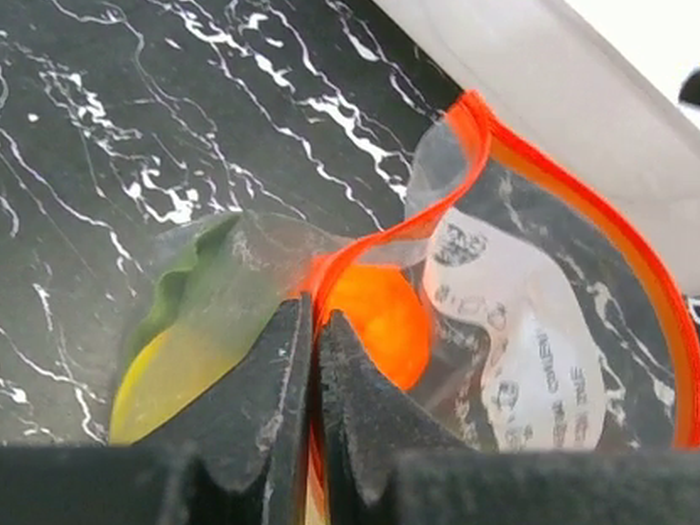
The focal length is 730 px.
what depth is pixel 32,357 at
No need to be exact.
Approx. 378 mm.
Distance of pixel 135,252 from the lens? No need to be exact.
Approx. 413 mm.
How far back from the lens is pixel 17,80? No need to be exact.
Approx. 422 mm.
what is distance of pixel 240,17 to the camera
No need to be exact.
Approx. 487 mm.
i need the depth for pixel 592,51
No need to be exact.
Approx. 403 mm.
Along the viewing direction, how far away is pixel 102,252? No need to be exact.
Approx. 407 mm.
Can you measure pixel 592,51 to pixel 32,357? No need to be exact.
Approx. 345 mm.
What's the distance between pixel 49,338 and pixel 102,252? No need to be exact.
Approx. 55 mm.
